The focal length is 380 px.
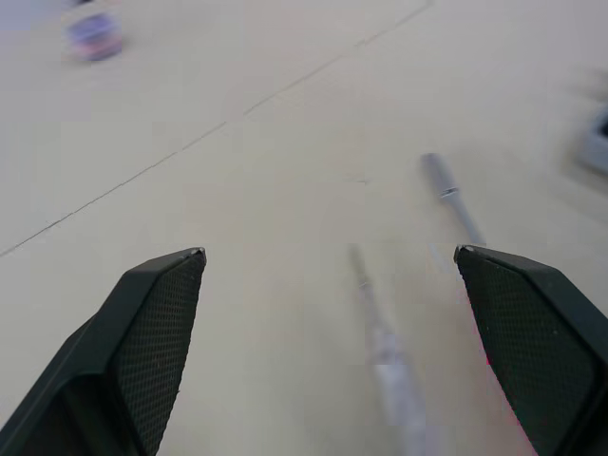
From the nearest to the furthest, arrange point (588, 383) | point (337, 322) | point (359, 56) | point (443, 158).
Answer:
point (588, 383) < point (337, 322) < point (443, 158) < point (359, 56)

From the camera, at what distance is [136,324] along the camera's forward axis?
0.207 feet

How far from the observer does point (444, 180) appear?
214mm

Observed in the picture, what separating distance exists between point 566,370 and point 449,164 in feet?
0.58

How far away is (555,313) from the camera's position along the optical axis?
0.06 meters

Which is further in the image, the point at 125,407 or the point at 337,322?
the point at 337,322

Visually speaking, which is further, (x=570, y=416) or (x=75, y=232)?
(x=75, y=232)

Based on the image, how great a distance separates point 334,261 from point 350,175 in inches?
2.51

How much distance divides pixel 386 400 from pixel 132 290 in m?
0.12

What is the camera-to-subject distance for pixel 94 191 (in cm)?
26.6

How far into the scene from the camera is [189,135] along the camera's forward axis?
11.21 inches

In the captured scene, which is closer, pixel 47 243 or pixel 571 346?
pixel 571 346

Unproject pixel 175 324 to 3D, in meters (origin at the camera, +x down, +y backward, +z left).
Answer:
(0.021, -0.081, 0.028)

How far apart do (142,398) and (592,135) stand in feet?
0.84

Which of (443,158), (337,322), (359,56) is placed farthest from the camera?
(359,56)

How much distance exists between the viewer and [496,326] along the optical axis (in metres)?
0.08

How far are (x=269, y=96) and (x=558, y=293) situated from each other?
0.27 meters

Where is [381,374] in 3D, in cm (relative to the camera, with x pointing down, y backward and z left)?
(6.0, -15.2, -3.3)

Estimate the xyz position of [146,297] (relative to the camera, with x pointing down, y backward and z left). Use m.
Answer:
(0.012, -0.067, 0.028)

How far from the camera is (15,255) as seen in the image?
24.7 cm

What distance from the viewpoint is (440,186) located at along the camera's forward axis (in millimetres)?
213

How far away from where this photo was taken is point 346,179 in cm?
22.9
